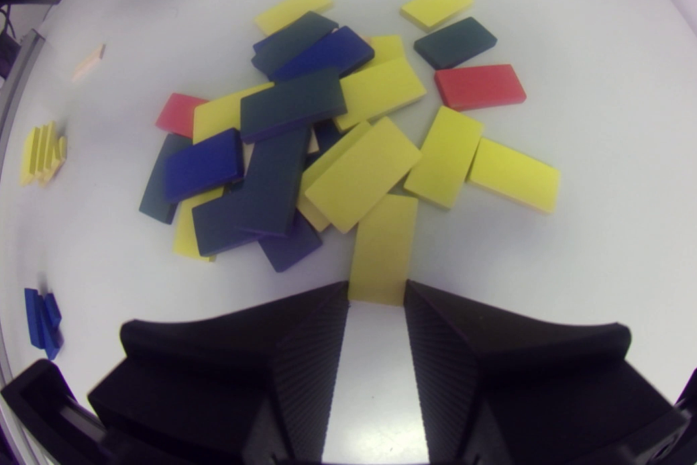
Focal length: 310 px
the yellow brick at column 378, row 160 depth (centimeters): 11.1
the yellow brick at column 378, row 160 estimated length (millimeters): 42
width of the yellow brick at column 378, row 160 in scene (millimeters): 20
